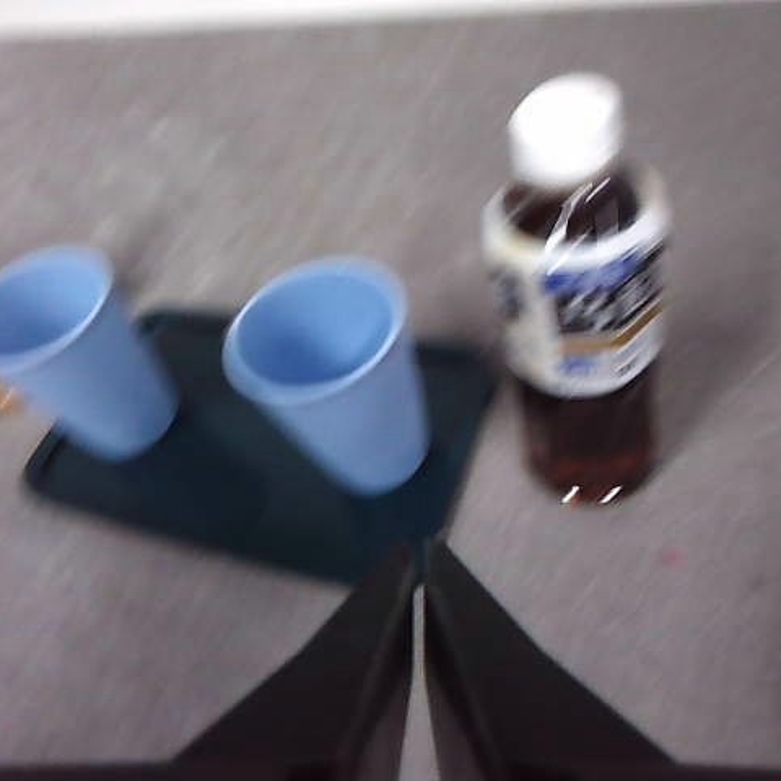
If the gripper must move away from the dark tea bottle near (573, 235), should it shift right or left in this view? Left.
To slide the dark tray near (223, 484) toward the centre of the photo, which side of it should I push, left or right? Left.
